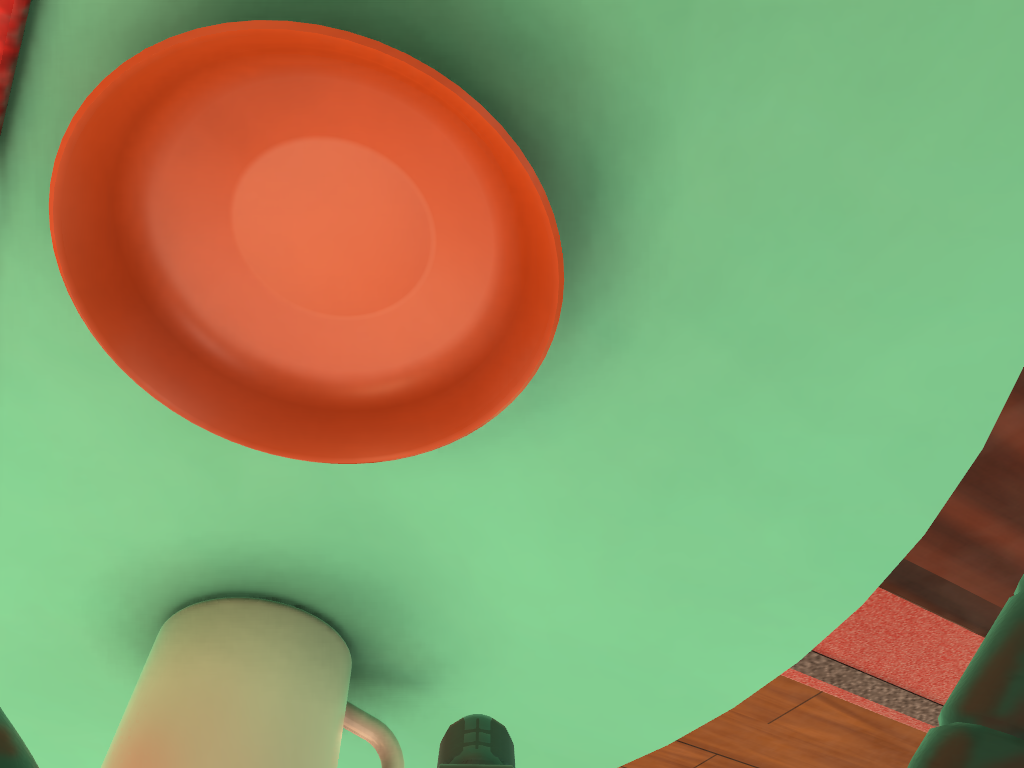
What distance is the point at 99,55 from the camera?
0.656 feet

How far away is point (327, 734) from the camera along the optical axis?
0.324m

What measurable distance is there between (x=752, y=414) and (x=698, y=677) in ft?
0.574

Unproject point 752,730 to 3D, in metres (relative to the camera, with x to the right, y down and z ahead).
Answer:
(0.418, 0.603, 1.352)

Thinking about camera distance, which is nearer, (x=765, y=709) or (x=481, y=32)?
(x=481, y=32)

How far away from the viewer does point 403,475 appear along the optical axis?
0.297m

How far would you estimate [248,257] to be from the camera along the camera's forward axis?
0.229m

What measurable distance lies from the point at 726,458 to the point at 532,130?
0.480 ft

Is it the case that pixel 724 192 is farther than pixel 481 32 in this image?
Yes

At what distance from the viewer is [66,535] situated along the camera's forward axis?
0.318 metres

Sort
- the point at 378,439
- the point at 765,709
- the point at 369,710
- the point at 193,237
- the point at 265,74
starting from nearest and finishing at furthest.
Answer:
1. the point at 265,74
2. the point at 193,237
3. the point at 378,439
4. the point at 369,710
5. the point at 765,709

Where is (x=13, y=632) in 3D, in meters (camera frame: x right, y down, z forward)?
(-0.232, 0.116, 0.362)

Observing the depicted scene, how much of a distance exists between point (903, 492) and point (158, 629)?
1.082 ft

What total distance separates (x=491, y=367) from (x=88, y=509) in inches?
7.34

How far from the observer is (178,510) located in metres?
0.309

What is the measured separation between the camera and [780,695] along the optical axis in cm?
127.9

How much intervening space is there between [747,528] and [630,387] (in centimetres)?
9.3

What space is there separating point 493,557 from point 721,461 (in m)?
0.104

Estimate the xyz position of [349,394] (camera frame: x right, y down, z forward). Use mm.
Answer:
(-52, 3, 251)

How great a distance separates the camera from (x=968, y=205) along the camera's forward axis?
0.227 metres

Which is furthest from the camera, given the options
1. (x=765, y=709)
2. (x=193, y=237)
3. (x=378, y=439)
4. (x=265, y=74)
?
(x=765, y=709)

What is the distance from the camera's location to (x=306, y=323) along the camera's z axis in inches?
9.56

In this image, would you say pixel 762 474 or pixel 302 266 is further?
pixel 762 474
